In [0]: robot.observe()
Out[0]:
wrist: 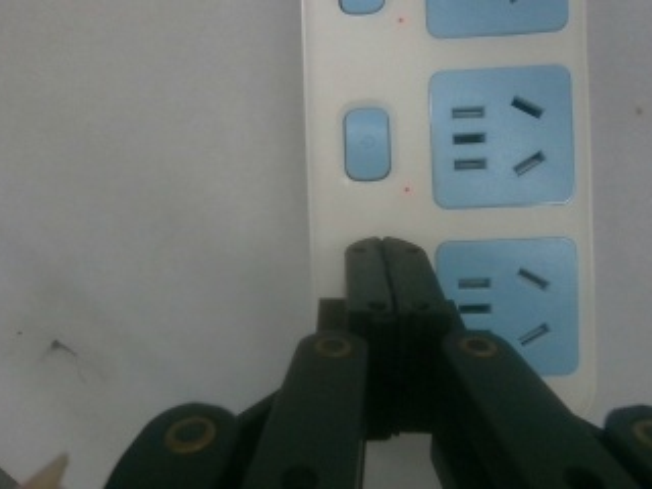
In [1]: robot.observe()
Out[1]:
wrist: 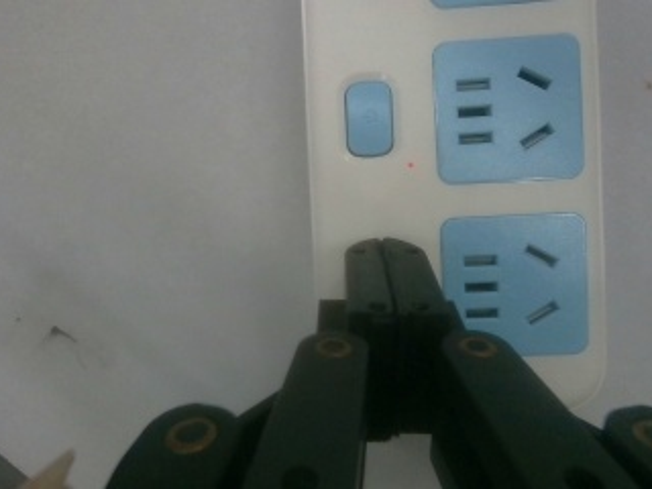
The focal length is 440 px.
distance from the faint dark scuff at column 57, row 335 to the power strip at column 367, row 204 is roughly 4.4 in
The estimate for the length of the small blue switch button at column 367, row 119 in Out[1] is 0.7 in.
